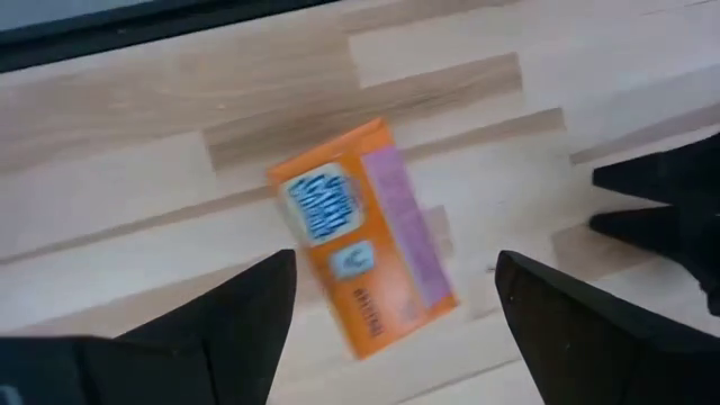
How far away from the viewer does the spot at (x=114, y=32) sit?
20.8 centimetres
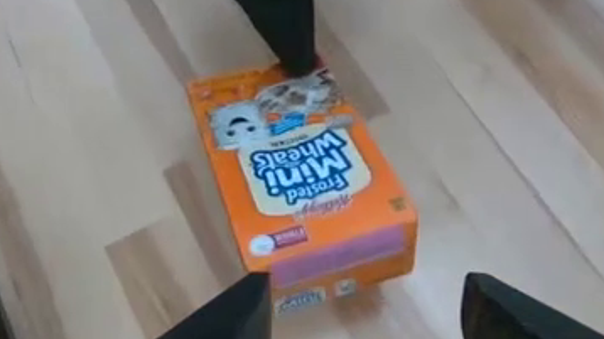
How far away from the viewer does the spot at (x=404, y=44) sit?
35.9 centimetres
